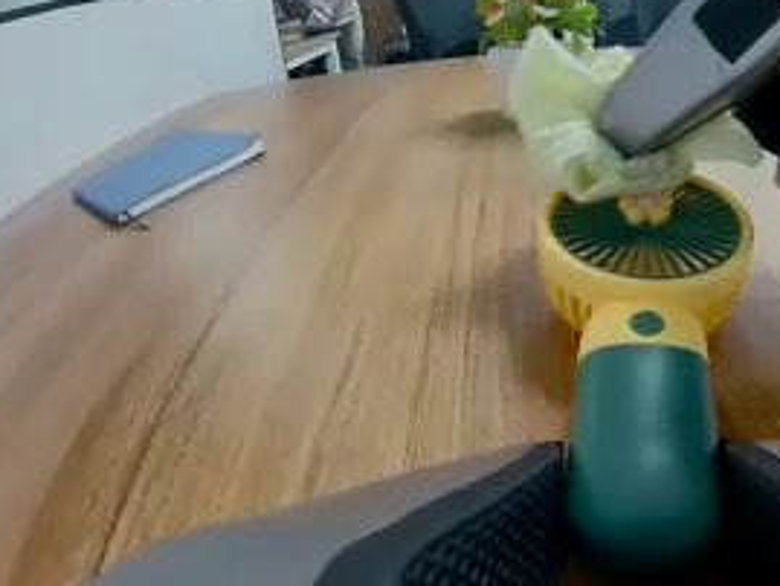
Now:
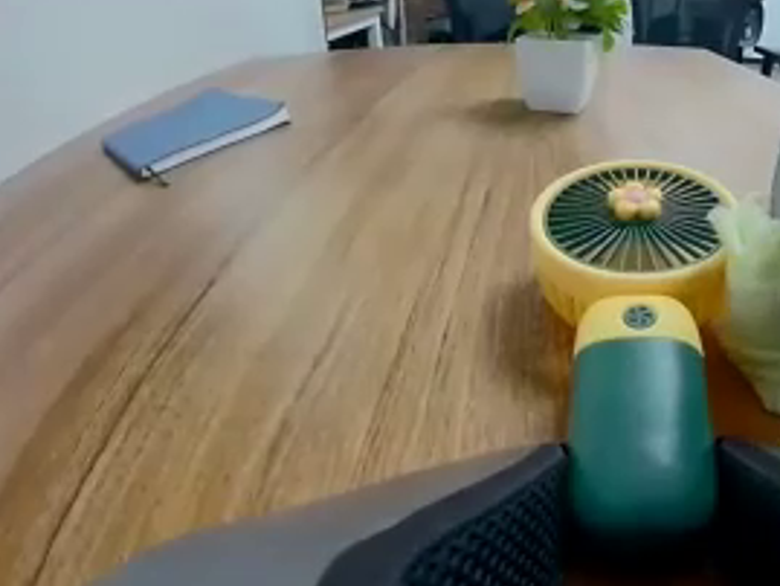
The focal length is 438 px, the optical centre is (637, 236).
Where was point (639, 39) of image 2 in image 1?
[601, 42]
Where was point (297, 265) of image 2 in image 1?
[299, 295]
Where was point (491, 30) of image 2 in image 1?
[451, 46]
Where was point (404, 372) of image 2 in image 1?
[431, 389]
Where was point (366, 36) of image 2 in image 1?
[324, 63]
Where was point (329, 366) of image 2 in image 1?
[352, 393]
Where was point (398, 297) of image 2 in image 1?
[411, 316]
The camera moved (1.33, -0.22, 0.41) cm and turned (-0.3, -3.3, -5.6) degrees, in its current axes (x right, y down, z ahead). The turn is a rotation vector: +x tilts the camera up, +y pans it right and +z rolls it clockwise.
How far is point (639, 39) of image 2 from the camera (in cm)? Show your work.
In image 1: (601, 42)
Lens distortion: too large to triangulate
Depth ~ 170.8 cm
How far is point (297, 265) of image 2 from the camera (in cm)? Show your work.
In image 1: (299, 295)
Lens distortion: too large to triangulate
Depth ~ 17.8 cm
